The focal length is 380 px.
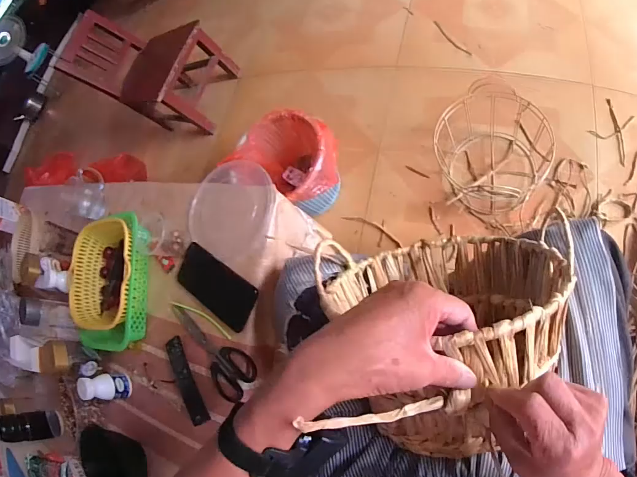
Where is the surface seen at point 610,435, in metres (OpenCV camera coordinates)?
(0.318, 0.218, 0.281)

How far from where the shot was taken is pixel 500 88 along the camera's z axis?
28.72 inches

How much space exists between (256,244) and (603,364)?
49.7 cm

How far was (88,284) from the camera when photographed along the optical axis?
0.663 meters

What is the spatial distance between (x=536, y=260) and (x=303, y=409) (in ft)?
1.103

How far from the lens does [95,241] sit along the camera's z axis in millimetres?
680

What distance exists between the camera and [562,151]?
0.806 m

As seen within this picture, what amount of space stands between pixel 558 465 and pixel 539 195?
763 millimetres

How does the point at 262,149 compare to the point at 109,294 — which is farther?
the point at 262,149

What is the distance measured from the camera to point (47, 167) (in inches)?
64.21

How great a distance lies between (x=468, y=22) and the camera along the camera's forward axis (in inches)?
39.40

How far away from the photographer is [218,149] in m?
1.218

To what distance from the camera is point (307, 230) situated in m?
0.639

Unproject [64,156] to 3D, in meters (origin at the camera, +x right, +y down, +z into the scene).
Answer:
(-1.356, -0.448, 1.632)

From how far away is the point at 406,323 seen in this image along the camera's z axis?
0.248 metres

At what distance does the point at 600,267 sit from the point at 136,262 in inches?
26.98

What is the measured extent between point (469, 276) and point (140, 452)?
0.673 m

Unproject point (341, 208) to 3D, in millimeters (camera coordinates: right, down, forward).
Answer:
(62, -78, 999)

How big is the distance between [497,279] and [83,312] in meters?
0.729
